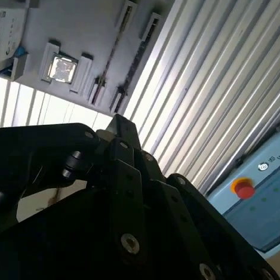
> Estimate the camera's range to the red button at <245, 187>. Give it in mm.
398 mm.
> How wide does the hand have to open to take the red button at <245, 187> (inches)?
1.1 in.
